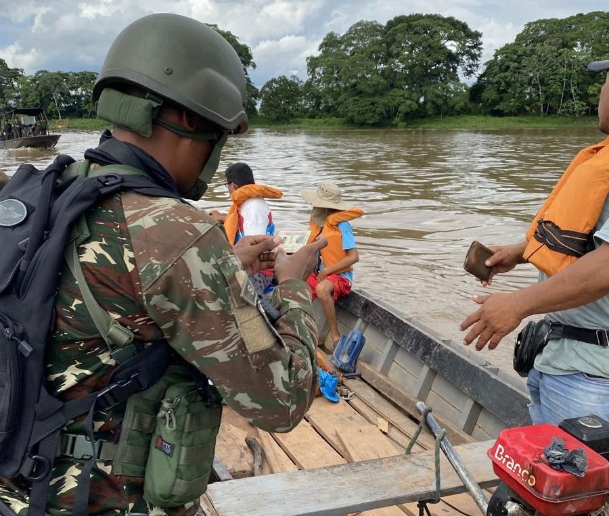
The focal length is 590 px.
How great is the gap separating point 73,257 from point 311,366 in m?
0.63

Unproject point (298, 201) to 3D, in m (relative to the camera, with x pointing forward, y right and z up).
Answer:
(18.86, -0.21, 1.83)

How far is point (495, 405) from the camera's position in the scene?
12.7ft

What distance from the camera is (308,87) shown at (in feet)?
252

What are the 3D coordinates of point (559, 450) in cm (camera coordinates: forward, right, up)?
(180, 79, -59)

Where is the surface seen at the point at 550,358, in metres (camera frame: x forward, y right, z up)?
(2.38, 1.00, -0.41)

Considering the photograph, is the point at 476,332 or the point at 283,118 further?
the point at 283,118

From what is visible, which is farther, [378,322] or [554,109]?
[554,109]

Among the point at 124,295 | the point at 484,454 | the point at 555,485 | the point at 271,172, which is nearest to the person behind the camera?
the point at 124,295

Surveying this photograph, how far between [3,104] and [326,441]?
8458 cm

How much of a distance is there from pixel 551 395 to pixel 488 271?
0.77m

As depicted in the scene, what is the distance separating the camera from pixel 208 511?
94.1 inches

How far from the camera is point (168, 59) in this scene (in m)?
1.50

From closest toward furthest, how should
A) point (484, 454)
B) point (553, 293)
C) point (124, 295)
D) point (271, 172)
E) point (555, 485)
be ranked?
point (124, 295) → point (555, 485) → point (553, 293) → point (484, 454) → point (271, 172)

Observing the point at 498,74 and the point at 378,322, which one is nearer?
the point at 378,322

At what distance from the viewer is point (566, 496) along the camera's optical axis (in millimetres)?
1748

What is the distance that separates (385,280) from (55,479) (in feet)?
34.0

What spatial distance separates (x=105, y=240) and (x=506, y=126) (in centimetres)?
5831

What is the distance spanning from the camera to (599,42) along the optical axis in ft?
187

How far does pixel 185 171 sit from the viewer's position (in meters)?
1.58

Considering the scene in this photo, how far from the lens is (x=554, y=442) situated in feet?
6.05

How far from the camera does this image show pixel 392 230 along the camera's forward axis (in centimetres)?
1525

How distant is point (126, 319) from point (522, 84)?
63950mm
